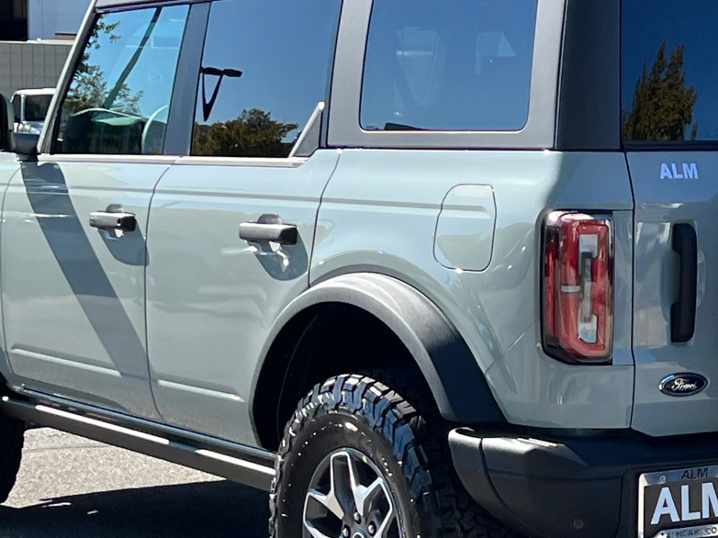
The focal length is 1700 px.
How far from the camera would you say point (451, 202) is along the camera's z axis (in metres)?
4.18

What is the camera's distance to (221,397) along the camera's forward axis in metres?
5.09

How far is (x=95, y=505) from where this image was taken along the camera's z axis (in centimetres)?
692

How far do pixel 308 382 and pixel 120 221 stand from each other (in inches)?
38.1

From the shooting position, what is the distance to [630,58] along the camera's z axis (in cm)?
407

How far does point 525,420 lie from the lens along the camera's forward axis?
401 cm

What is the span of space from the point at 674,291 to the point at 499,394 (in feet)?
1.58

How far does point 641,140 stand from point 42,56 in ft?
83.1

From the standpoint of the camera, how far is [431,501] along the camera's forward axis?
4114mm

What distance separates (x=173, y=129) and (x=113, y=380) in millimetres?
869

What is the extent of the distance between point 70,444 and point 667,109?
15.9 feet

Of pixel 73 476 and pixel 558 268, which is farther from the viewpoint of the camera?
pixel 73 476

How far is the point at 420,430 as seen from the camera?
420 cm

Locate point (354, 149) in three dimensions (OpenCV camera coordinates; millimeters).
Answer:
(-10, -325, 4651)

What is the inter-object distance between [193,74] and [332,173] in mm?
952

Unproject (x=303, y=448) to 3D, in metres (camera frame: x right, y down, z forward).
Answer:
(-0.15, 0.48, 4.56)

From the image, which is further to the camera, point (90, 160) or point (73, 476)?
point (73, 476)

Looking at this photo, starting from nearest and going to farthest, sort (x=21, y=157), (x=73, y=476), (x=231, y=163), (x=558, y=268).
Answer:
(x=558, y=268) < (x=231, y=163) < (x=21, y=157) < (x=73, y=476)

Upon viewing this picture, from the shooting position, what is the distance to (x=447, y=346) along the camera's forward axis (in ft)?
13.5

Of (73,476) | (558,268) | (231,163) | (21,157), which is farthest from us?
(73,476)

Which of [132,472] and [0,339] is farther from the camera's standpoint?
[132,472]

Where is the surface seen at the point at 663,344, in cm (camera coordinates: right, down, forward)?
(71, 18, 395)

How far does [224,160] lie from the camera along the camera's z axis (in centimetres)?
513
